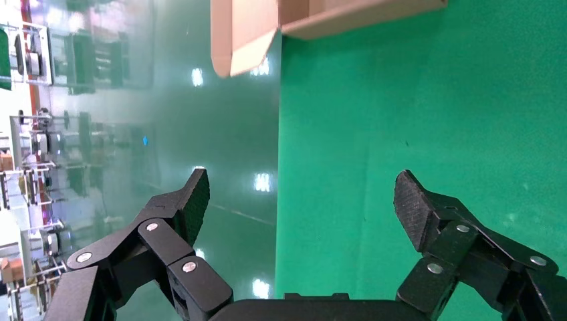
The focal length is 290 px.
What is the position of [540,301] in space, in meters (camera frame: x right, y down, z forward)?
(0.070, 0.038, 0.079)

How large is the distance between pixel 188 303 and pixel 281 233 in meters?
0.394

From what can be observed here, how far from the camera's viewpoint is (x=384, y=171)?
13.41 inches

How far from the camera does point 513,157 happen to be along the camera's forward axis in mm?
257

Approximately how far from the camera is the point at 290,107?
424 mm

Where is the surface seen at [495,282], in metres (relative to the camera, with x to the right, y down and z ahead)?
(0.072, 0.040, 0.098)

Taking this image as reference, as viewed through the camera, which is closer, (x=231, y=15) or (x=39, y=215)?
(x=231, y=15)

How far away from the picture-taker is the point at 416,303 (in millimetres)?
73

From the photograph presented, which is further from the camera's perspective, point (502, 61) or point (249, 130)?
point (249, 130)

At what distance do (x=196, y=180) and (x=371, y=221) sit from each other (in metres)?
0.271

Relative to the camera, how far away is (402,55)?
1.020ft

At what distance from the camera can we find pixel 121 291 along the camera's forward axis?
9.9 centimetres

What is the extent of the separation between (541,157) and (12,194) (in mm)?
4635

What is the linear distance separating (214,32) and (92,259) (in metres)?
0.509

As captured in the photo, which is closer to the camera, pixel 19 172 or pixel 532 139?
pixel 532 139

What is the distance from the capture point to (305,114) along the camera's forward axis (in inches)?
16.02

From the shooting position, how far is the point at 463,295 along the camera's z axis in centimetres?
29.8

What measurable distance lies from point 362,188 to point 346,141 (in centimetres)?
6.2

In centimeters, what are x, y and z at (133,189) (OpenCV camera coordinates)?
(-58.7, 10.0, 112.7)

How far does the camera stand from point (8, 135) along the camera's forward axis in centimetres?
325.3

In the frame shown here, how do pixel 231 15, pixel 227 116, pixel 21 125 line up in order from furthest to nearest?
1. pixel 21 125
2. pixel 227 116
3. pixel 231 15

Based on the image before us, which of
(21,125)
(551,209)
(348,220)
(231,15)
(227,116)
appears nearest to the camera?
(551,209)

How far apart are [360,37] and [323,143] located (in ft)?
0.450
